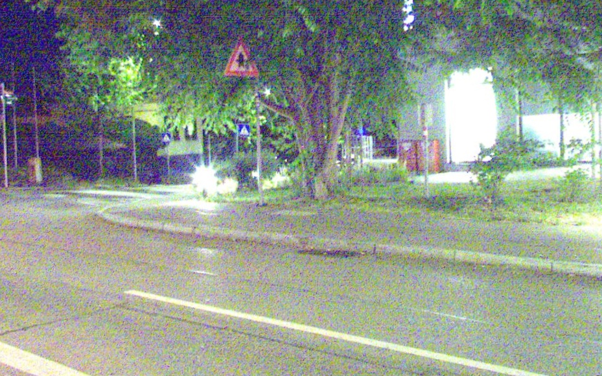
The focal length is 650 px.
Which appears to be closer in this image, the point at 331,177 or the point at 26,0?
the point at 26,0

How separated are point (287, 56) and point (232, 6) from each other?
1776mm

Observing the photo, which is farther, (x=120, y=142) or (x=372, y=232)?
(x=120, y=142)

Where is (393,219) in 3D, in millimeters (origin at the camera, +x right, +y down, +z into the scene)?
(1466, 476, 10413)

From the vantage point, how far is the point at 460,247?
8056 mm

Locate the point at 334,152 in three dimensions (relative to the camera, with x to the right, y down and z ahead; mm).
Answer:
(653, -702, 12806)

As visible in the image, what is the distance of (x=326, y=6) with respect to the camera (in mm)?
9566

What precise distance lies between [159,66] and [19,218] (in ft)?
14.4

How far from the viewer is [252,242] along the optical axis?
952cm

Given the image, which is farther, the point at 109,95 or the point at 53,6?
the point at 109,95

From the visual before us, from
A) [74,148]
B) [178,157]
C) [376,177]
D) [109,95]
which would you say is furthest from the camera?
[178,157]

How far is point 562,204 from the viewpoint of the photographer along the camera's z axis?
37.2 feet

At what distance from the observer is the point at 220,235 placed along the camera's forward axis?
10.0 m

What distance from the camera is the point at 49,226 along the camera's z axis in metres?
12.1

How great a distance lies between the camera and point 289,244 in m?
9.23

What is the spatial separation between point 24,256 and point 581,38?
30.6 ft

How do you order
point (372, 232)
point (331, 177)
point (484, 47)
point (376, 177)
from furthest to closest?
point (376, 177)
point (331, 177)
point (484, 47)
point (372, 232)

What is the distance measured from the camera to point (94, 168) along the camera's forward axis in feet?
123

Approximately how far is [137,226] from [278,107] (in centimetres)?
421

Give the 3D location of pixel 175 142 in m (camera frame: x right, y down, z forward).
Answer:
(-8.88, -3.09, 44.98)

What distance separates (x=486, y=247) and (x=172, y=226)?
5.15 meters

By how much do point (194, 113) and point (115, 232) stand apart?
4048 mm

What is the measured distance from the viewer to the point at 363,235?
9093 mm
